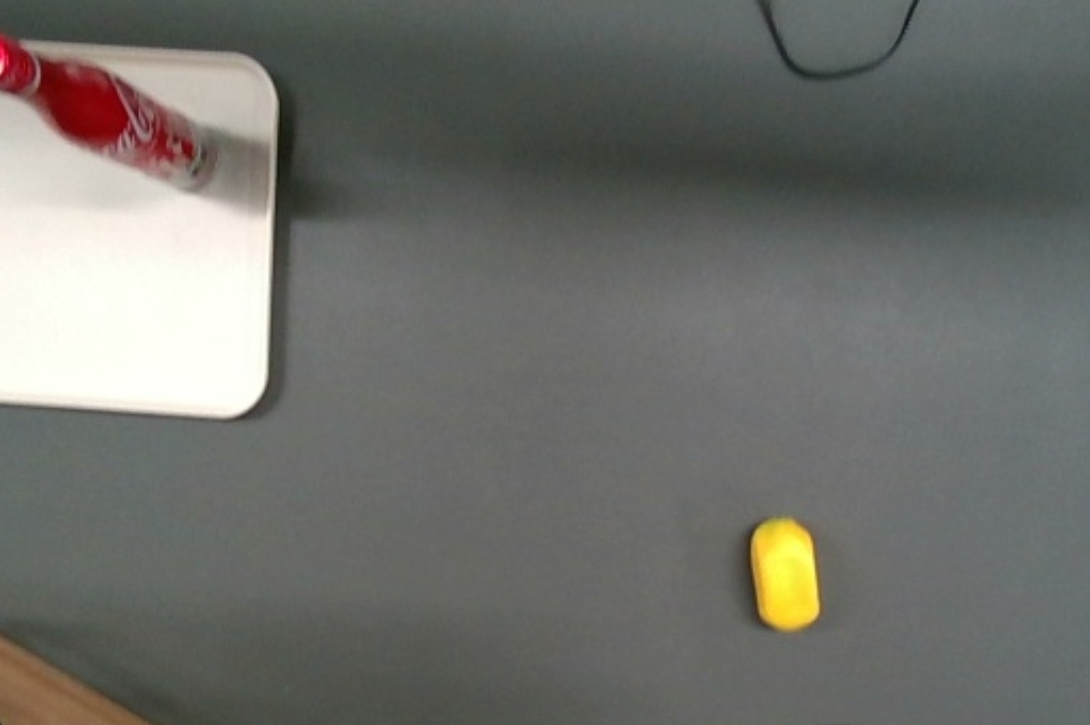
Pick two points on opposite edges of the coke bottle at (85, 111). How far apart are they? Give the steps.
Real size ≈ 4.6 cm
Edges: (71, 141), (105, 73)
Apparent size = √((105 − 71)² + (141 − 73)²) = 76 px
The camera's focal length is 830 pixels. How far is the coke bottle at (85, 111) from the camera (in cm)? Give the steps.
Depth = focal length × real size / apparent size = 830 × 4.6 / 76 = 50.2 cm
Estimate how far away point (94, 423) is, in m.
0.625
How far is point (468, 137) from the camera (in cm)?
60.0
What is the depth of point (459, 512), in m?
0.621
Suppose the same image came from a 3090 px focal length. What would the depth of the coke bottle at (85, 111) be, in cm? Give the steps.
Depth = focal length × real size / apparent size = 3090 × 4.6 / 76 = 187.0 cm
